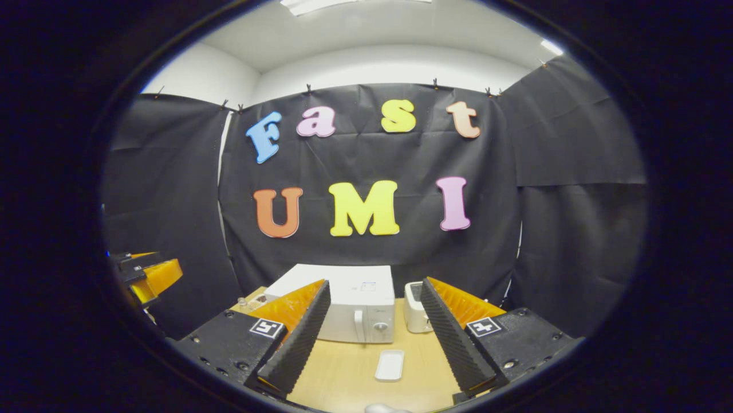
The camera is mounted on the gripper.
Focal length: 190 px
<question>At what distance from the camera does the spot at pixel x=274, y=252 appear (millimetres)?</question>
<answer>955 mm</answer>
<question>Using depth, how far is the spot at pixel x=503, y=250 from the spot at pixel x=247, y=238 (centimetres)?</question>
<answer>155.4 cm</answer>
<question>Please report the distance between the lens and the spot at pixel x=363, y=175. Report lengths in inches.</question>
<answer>37.1 in</answer>
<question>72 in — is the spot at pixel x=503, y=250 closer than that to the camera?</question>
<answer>Yes</answer>
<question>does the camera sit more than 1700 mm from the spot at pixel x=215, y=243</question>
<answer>No</answer>
